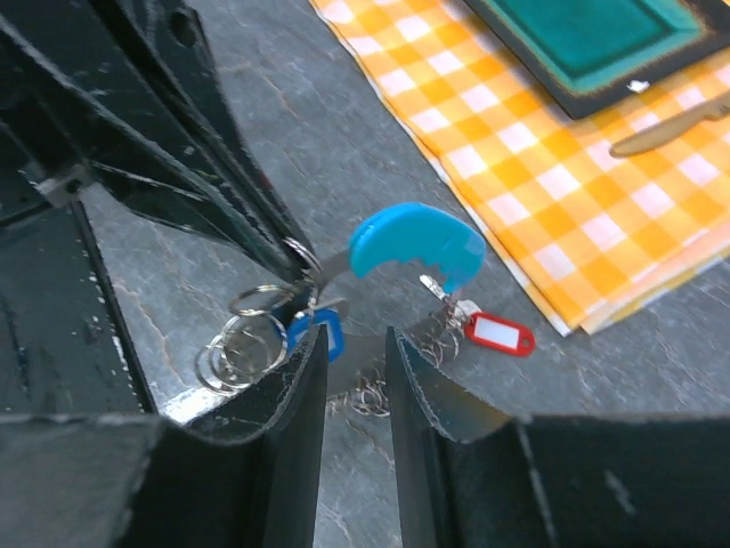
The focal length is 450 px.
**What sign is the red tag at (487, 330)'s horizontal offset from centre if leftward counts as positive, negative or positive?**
Negative

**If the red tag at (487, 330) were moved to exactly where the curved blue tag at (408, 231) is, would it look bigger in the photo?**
Yes

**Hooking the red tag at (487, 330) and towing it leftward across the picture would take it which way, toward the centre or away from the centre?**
Toward the centre

